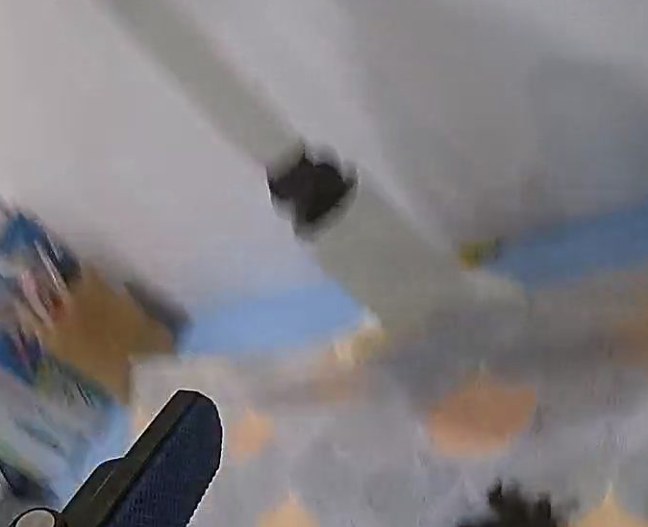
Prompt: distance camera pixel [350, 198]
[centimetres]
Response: 25.2

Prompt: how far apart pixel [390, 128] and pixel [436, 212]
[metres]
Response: 0.060

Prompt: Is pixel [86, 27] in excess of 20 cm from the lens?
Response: Yes.

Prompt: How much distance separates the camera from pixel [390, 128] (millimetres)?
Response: 284

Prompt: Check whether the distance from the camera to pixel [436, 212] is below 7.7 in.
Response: No.

